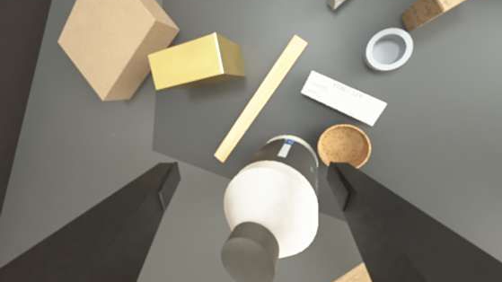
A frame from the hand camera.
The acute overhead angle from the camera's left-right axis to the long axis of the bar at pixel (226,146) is 55 degrees.
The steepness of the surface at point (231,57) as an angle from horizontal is 90 degrees.
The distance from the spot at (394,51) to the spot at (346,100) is 61 mm.
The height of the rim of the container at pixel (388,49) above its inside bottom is 14 mm.
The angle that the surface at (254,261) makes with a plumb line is 90 degrees.
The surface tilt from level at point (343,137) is 0 degrees.
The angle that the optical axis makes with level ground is 66 degrees.
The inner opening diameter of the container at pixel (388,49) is 26 mm.
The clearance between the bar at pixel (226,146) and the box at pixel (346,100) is 22 mm.
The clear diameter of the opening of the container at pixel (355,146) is 45 mm.
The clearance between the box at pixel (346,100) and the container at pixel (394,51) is 24 mm.
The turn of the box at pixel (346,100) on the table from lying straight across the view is 25 degrees.
